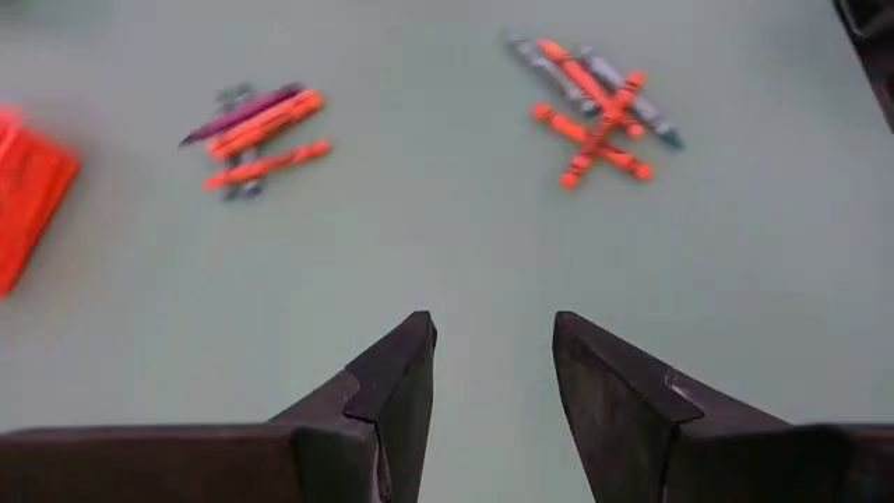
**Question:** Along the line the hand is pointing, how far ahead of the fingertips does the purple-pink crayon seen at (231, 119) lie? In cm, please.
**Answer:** Looks like 24.8 centimetres.

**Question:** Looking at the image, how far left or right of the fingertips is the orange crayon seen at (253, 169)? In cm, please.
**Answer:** Looks like 15.1 centimetres to the left.

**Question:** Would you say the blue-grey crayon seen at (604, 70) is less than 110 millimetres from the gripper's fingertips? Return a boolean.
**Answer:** False

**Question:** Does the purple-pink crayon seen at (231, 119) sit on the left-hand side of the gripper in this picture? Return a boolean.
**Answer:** True

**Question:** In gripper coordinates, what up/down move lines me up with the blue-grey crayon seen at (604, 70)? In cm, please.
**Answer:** The gripper should go 6.7 centimetres up.

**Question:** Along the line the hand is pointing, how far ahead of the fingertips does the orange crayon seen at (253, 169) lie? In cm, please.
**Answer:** 22.3 centimetres along the approach axis.

